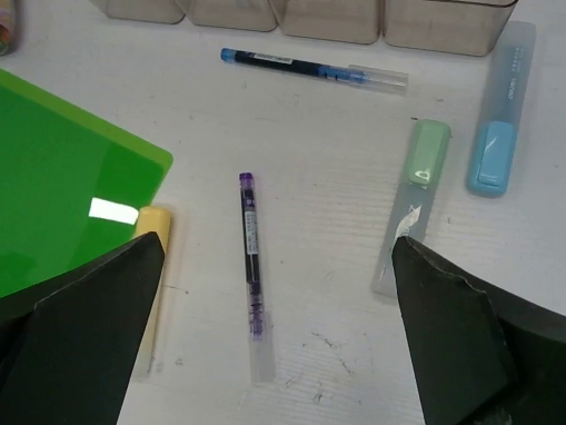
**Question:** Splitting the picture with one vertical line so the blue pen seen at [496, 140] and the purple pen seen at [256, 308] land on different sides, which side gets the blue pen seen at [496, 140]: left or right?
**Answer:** right

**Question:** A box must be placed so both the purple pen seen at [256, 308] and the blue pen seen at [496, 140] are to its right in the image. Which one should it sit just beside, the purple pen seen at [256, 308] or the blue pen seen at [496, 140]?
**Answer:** the purple pen

